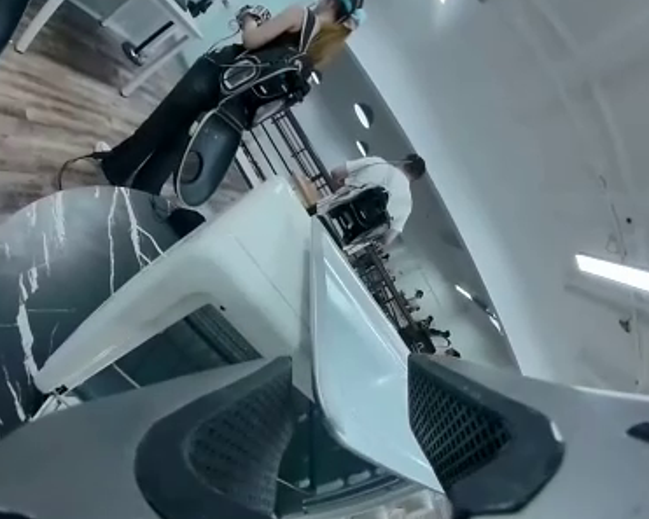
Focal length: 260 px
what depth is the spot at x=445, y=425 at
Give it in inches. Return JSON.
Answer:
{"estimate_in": 3.5}
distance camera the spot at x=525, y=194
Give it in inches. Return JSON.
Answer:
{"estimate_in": 111.1}
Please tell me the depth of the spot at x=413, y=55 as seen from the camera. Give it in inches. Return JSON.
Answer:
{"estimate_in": 103.3}
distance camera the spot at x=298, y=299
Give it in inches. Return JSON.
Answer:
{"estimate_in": 6.1}
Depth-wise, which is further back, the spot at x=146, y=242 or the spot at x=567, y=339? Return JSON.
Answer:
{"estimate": "spot at x=567, y=339"}
